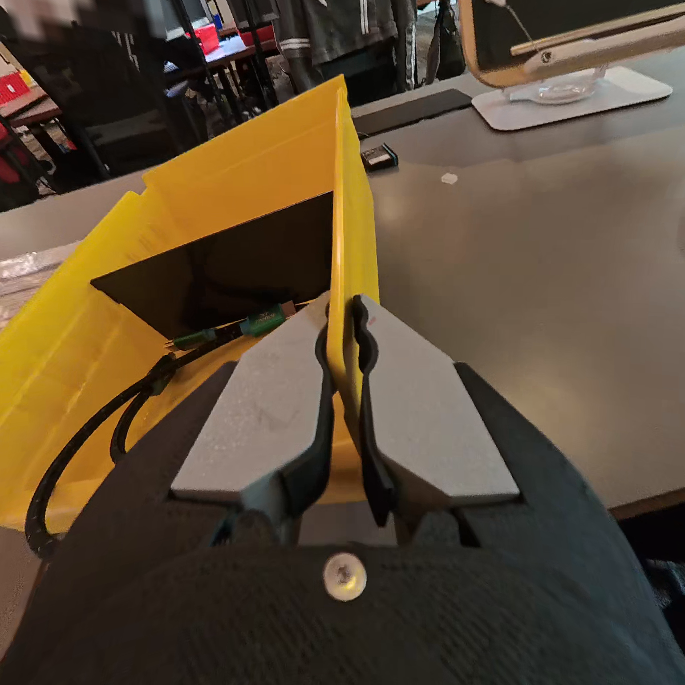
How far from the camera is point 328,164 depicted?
0.321 meters

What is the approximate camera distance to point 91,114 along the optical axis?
168.6 cm

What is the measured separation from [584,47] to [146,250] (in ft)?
1.601

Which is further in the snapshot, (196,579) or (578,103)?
(578,103)

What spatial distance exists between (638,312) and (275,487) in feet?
0.951

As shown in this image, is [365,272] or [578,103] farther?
[578,103]

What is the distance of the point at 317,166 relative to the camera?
0.324 m

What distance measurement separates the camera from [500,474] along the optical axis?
0.225 ft

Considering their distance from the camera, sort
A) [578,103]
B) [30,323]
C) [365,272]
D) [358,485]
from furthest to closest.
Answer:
[578,103] > [30,323] > [365,272] > [358,485]

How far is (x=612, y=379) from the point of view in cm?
22.3

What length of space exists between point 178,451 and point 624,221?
1.289 ft

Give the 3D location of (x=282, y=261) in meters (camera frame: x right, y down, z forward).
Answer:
(-0.043, -0.059, 0.253)

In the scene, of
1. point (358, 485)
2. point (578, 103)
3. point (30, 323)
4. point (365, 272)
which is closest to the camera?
point (358, 485)

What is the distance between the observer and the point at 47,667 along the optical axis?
0.147ft

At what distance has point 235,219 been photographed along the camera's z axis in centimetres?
36.4

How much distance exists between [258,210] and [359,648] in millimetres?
370

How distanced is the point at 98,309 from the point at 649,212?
18.22 inches

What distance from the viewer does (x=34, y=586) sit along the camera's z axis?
22.2 centimetres

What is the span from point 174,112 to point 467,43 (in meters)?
1.884

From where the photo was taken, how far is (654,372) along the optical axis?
22.0cm

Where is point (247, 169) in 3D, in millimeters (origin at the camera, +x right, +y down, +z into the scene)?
(-91, -166, 332)

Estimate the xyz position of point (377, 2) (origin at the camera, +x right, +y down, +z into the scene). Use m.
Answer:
(0.142, -1.431, 1.429)

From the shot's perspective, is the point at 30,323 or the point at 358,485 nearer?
the point at 358,485
